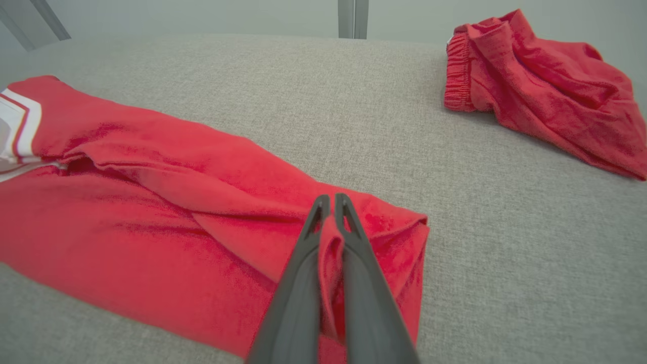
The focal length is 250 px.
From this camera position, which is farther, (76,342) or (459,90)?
(459,90)

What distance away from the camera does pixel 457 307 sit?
0.123m

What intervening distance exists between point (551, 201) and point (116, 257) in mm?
267

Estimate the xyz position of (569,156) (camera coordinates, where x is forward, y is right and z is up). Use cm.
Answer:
(17.9, 18.4, 1.7)

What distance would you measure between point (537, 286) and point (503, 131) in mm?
122

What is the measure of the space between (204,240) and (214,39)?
317 mm

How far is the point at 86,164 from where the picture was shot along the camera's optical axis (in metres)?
0.170

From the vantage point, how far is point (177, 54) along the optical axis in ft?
1.020

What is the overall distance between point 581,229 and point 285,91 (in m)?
0.243

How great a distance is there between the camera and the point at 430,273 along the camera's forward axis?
0.132 meters

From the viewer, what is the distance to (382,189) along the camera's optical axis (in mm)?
164

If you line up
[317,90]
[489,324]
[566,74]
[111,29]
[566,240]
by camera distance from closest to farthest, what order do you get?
[489,324] < [566,240] < [566,74] < [317,90] < [111,29]

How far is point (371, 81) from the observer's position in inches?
9.78

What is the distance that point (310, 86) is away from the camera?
0.801ft

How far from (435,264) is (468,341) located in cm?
3.7

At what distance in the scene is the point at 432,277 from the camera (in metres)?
0.131

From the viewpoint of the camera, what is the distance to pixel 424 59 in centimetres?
28.1

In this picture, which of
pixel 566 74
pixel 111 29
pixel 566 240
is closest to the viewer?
pixel 566 240

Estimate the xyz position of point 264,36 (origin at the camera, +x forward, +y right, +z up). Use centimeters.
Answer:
(34.9, -8.4, 20.3)

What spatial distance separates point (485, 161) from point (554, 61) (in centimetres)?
8.8

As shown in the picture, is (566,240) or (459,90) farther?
(459,90)

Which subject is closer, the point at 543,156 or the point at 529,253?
the point at 529,253

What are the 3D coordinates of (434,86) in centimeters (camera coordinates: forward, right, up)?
(24.0, 10.8, 9.0)
